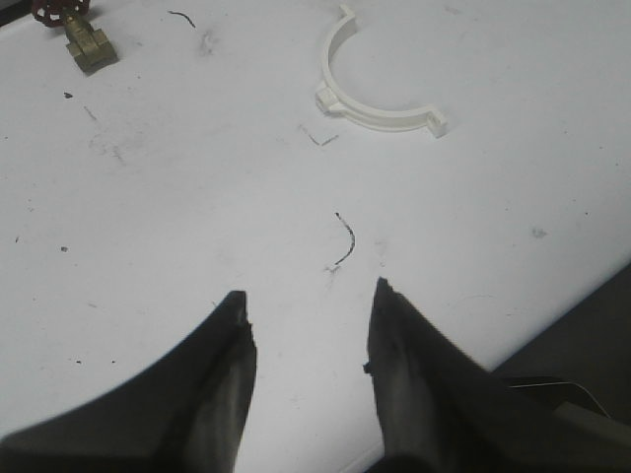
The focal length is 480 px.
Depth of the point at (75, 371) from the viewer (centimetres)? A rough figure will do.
Approximately 33 centimeters.

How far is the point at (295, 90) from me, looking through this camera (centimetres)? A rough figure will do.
Approximately 42 centimeters.

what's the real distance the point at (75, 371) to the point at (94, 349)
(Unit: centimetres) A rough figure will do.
Approximately 2 centimeters.

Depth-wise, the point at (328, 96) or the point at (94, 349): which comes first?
The point at (94, 349).

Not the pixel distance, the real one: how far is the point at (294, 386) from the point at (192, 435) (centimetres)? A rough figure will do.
Approximately 26 centimeters.

